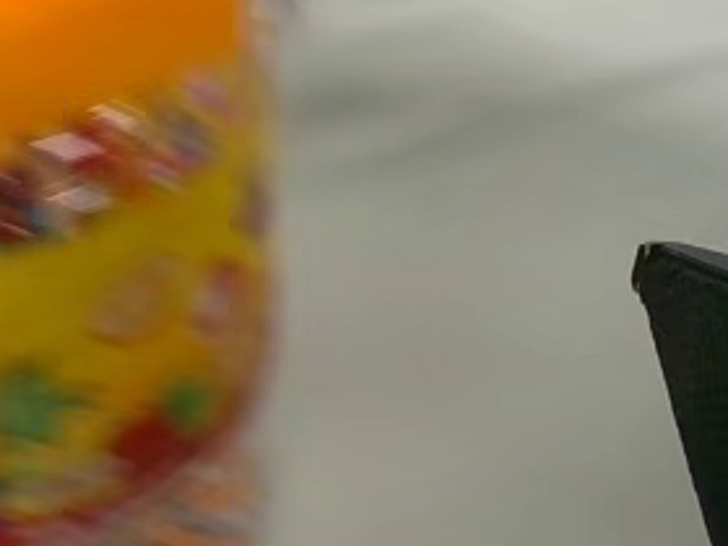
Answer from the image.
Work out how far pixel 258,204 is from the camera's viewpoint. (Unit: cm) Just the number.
19.1

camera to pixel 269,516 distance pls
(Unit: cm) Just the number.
29.0

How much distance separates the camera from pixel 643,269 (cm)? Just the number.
11.0

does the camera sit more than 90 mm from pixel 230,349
yes

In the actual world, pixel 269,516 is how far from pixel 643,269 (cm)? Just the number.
20.1

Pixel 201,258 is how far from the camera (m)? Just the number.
0.179

